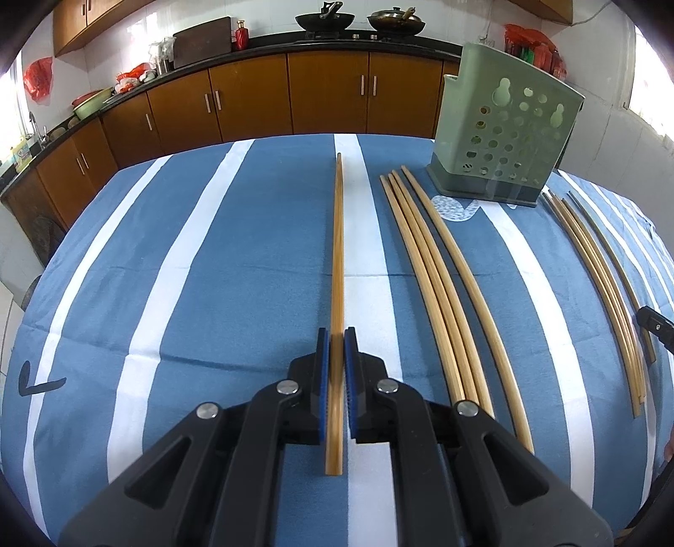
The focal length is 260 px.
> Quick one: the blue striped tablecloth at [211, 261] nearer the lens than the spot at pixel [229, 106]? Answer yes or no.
Yes
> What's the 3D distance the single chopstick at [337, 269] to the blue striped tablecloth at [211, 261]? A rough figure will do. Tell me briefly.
About 9 cm apart.
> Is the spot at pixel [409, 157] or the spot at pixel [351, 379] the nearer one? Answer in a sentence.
The spot at pixel [351, 379] is closer to the camera.
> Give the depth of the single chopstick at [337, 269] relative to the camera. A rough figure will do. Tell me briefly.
Maybe 15 cm.
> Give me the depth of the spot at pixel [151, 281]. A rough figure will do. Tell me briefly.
Roughly 15 cm from the viewpoint.
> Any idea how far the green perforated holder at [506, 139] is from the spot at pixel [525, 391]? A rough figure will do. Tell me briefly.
19 cm or so.
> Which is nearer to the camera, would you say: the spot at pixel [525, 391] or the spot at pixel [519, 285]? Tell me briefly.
The spot at pixel [525, 391], I think.
